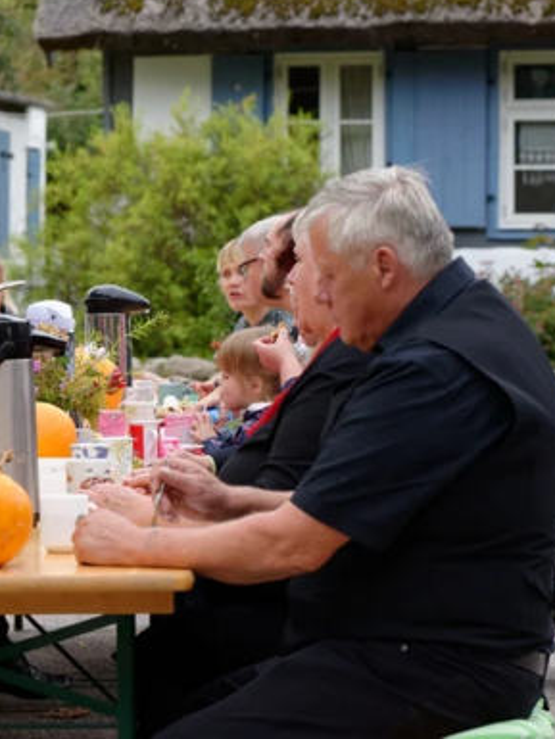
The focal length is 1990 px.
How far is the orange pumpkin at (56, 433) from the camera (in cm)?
537.9
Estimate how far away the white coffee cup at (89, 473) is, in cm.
480.5
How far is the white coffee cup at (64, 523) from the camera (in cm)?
398.2
